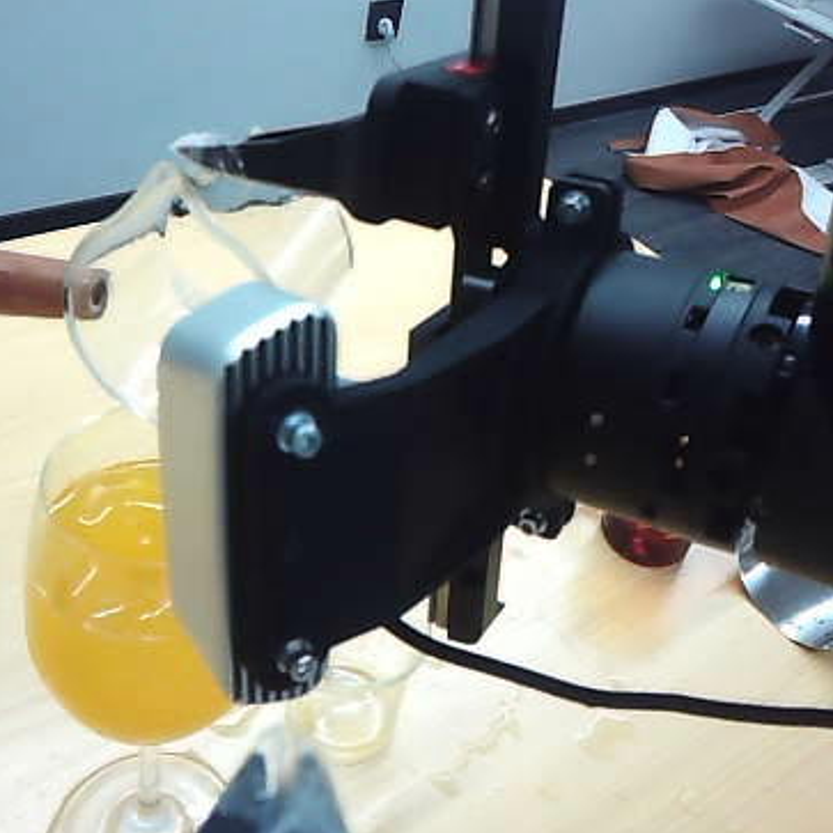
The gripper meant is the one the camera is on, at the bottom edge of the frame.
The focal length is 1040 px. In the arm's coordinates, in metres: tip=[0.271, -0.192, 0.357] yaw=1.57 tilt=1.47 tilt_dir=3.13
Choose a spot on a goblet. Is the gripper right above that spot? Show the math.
Goblet: pixel (118, 611)
Spot straight below the gripper: below the image
Gap right in the image: about -0.052 m
Gap up in the image: about 0.142 m
Image right, in the arm's axes = (cos(yaw), sin(yaw)) = (cos(1.57), sin(1.57)) = (0.001, 1.000)
Image up, in the arm's axes = (-sin(yaw), cos(yaw)) = (-1.000, 0.001)
Move = gap right * image right + gap up * image up = -0.052 * (0.001, 1.000) + 0.142 * (-1.000, 0.001) = (-0.142, -0.052) m
New position = tip + move = (0.271, -0.192) + (-0.142, -0.052) = (0.129, -0.244) m
Distance to move = sqrt((-0.142)^2 + (-0.052)^2) = 0.151 m
Lined up (within 0.02 m)? 0.151 >= 0.02, so no
